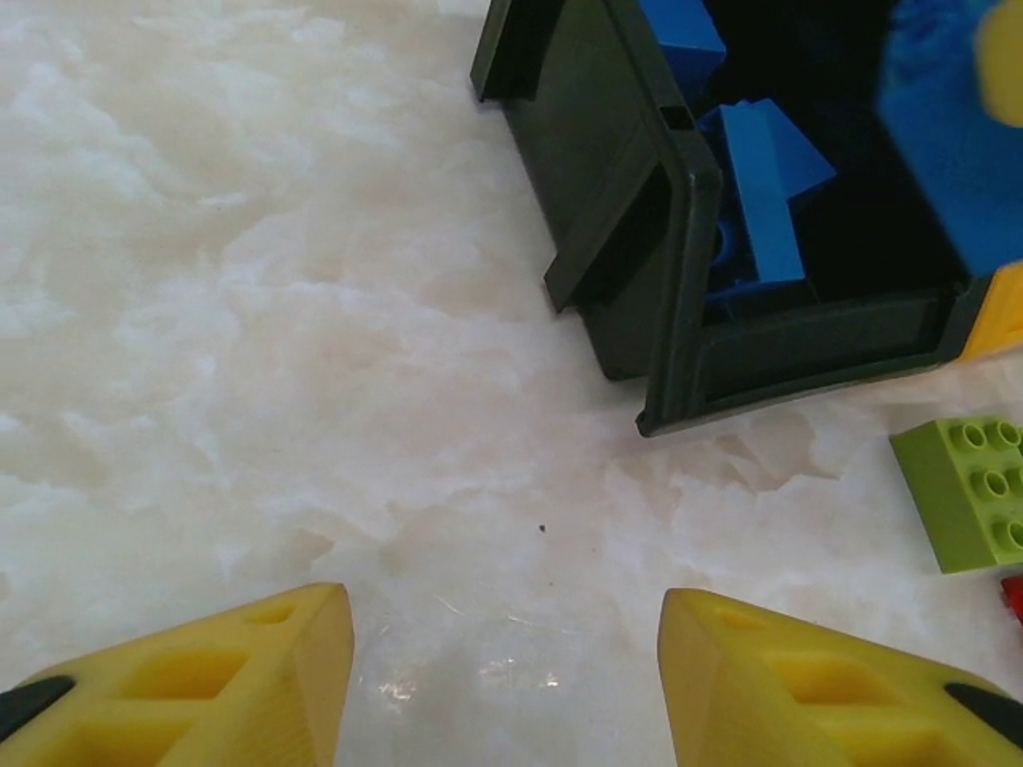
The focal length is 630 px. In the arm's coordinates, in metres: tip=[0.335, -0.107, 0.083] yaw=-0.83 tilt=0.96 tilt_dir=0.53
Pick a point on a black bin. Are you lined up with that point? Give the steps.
Black bin: pixel (625, 206)
Where the gripper would land, going straight down: (420, 653)
Gap right in the image: about 0.032 m
Gap up in the image: about 0.098 m
Image right, in the arm's axes = (cos(yaw), sin(yaw)) = (cos(-0.83), sin(-0.83)) = (0.675, -0.738)
Image up, in the arm's axes = (-sin(yaw), cos(yaw)) = (0.738, 0.675)
Move = gap right * image right + gap up * image up = 0.032 * (0.675, -0.738) + 0.098 * (0.738, 0.675) = (0.094, 0.043) m
Goal = tip + move = (0.335, -0.107) + (0.094, 0.043) = (0.429, -0.064) m
Length of the move = sqrt(0.094^2 + 0.043^2) = 0.103 m
Lined up (within 0.02 m)? 0.103 >= 0.02, so no
